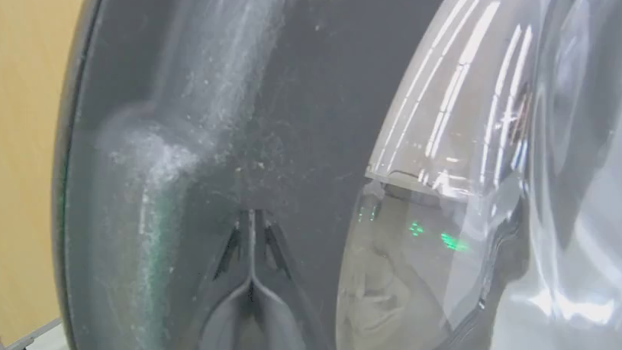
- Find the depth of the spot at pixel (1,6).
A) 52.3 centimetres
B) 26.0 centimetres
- A)
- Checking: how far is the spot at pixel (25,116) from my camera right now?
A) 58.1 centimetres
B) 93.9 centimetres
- A)
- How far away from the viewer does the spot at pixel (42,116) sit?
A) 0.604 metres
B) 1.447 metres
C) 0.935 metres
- A)
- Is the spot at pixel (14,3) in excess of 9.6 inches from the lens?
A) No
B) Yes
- B)
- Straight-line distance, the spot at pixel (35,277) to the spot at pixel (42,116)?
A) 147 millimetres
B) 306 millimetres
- B)
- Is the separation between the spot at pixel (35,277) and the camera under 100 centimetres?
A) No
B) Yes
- B)
